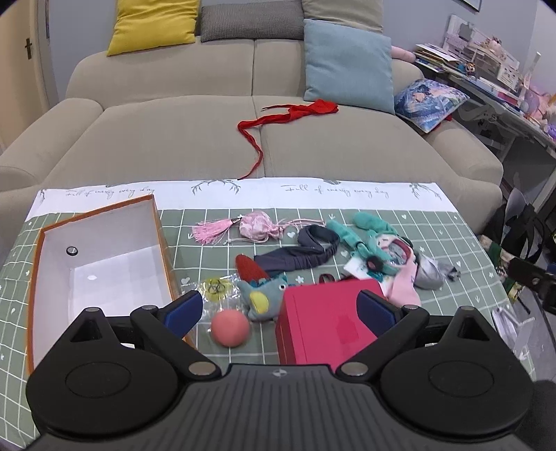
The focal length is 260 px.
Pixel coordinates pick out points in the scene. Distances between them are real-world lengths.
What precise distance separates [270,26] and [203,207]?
98.0cm

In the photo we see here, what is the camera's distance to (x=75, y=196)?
498mm

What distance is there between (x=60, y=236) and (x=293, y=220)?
1.456 feet

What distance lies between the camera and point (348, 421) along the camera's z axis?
0.041 m

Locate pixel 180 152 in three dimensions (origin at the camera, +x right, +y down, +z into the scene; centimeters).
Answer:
(-27.4, -22.2, 66.1)

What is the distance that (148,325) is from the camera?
0.261 ft

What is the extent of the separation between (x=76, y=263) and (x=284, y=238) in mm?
402

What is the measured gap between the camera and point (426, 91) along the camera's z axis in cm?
94.7

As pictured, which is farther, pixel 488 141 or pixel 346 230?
pixel 488 141

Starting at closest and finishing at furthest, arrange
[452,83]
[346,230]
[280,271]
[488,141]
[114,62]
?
[280,271] < [346,230] < [114,62] < [452,83] < [488,141]

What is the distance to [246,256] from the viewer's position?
45.0cm

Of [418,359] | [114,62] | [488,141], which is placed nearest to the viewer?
[418,359]

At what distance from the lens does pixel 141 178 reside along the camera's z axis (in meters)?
0.580

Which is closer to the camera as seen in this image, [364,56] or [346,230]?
[346,230]

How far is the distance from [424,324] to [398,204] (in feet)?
1.923

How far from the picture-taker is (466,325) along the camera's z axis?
0.077 metres

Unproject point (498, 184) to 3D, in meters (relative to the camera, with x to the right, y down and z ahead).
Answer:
(0.997, -0.219, 0.848)

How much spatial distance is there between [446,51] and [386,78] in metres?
0.704

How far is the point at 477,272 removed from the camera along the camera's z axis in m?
0.472

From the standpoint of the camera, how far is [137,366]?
0.179ft

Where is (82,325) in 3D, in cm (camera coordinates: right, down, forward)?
(-7.4, 3.5, 7.2)

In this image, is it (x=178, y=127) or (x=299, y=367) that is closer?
(x=299, y=367)

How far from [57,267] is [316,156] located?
0.679 meters
